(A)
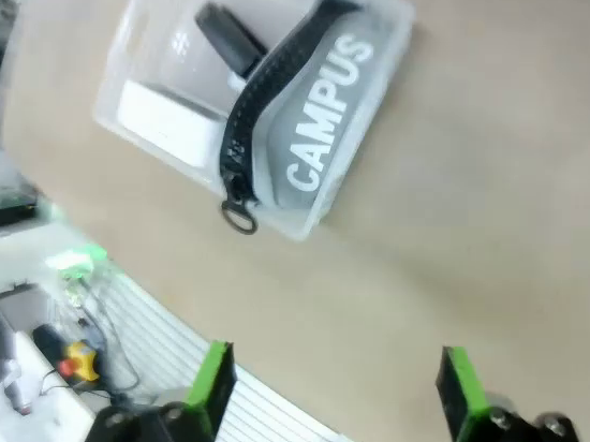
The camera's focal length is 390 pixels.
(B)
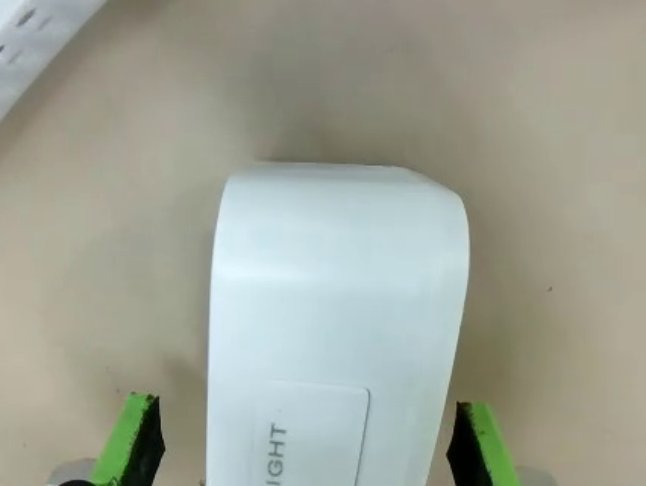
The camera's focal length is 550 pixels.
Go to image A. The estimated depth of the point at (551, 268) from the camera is 30.2 cm.
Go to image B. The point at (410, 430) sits 10.5 cm from the camera.
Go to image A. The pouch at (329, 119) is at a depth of 33.8 cm.
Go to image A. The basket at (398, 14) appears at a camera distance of 26.3 cm.
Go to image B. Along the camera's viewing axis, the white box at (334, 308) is 9.9 cm out.
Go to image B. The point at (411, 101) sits 16.3 cm from the camera.
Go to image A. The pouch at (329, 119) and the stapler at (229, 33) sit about 14.3 cm from each other.
